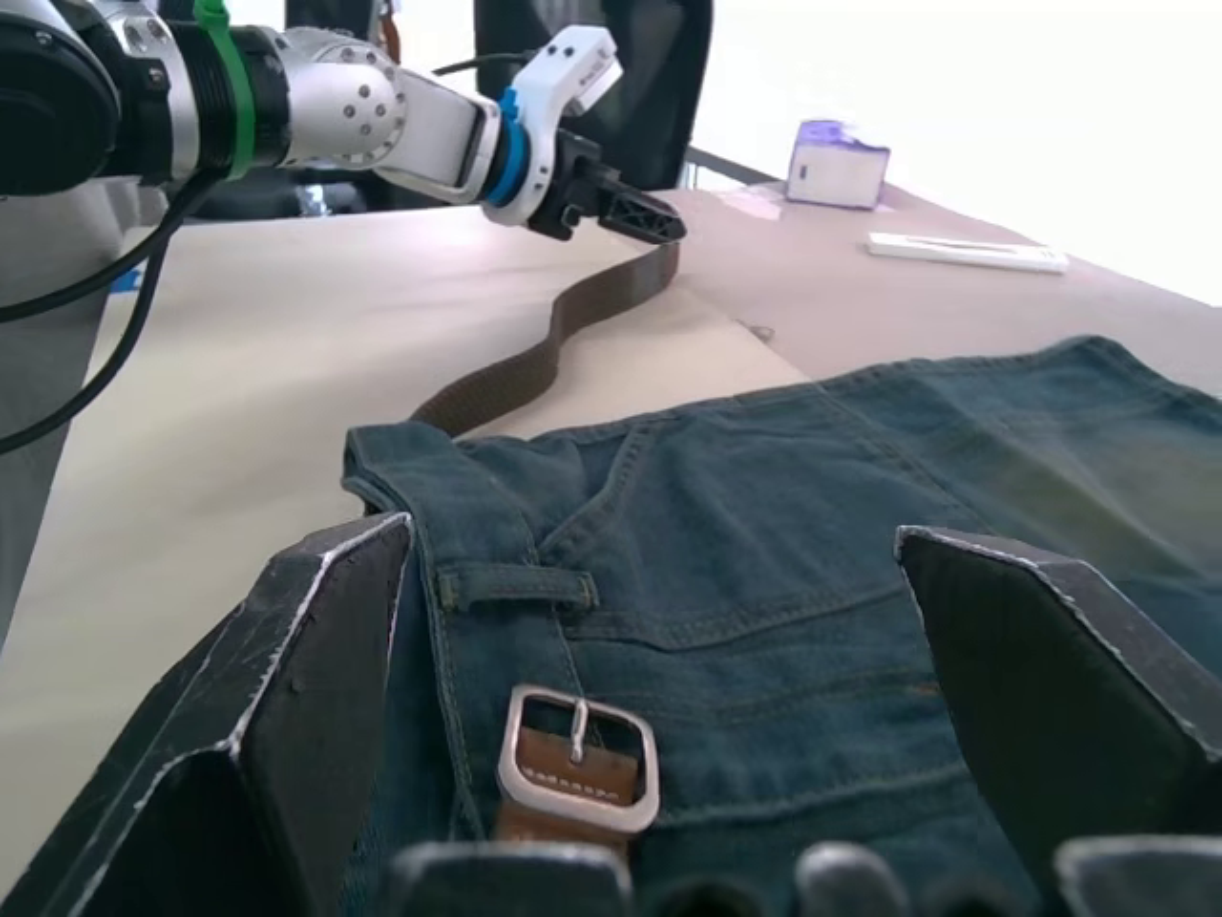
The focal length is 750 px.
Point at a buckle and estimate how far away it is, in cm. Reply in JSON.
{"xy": [625, 820], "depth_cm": 17.8}
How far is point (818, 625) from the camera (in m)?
0.26
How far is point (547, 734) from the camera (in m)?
0.20
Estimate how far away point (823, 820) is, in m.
0.20
